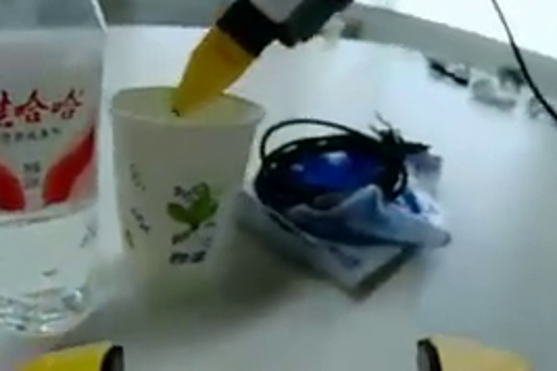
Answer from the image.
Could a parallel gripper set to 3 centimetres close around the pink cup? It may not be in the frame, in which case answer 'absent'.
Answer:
absent
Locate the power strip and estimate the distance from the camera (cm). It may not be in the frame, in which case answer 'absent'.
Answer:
absent
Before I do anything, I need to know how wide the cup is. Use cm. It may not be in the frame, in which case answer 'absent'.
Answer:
5.4 centimetres
